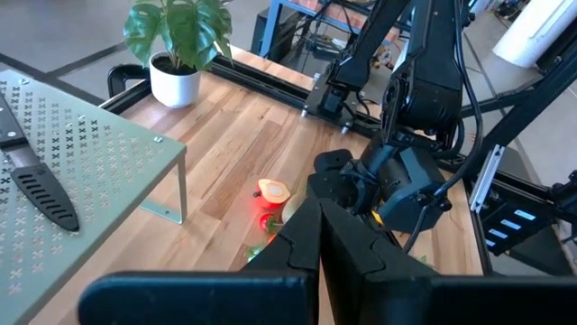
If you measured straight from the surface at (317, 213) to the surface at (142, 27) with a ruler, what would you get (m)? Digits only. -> 0.503
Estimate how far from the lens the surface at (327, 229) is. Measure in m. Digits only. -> 0.085
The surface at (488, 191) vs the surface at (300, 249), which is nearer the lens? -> surface at (300, 249)
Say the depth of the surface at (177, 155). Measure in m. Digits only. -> 0.319
